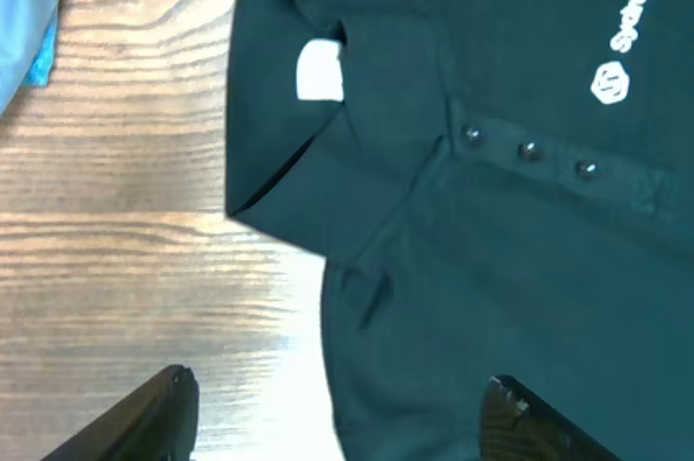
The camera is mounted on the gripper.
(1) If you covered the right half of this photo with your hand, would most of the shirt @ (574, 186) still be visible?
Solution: No
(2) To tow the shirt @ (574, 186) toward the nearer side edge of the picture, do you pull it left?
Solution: No
